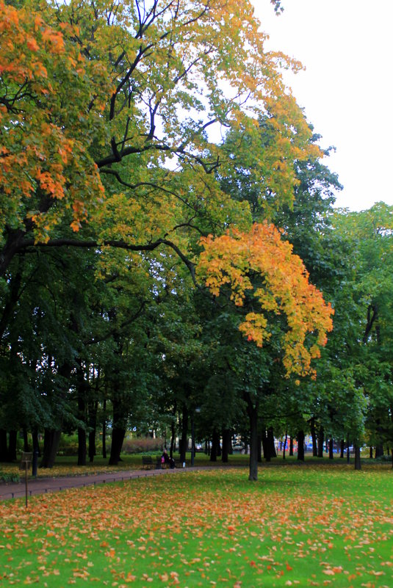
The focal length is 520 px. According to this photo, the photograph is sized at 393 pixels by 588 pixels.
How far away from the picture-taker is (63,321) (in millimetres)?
21172

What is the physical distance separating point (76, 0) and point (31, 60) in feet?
14.3

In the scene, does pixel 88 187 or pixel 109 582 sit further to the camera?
pixel 88 187

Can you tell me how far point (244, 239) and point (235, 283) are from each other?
89 cm

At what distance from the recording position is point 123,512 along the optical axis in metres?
10.7

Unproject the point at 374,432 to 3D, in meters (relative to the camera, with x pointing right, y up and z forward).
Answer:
(10.77, -8.36, 31.39)

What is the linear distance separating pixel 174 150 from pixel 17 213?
12.8 feet

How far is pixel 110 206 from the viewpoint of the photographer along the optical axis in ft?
50.6

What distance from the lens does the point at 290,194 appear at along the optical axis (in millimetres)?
12008

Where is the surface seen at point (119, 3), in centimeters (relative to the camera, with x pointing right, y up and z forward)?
(-168, 632, 1127)

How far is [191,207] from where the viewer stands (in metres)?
13.0

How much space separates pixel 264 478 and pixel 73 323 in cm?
1093

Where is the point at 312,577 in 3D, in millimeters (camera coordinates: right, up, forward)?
(1341, -3276, 5988)

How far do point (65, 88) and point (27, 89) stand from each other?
46.4 inches

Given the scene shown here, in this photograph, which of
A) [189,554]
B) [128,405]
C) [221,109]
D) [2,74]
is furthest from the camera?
[128,405]

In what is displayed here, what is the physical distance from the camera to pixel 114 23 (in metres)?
11.4

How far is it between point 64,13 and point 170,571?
35.5ft

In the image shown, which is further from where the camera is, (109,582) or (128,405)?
(128,405)

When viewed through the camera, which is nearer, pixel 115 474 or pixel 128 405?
pixel 115 474

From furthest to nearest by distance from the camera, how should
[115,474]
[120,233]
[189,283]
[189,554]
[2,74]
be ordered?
[115,474], [189,283], [120,233], [2,74], [189,554]

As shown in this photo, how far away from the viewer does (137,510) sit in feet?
36.0

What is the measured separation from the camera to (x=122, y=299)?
22422 millimetres

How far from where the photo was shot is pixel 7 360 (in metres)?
19.3
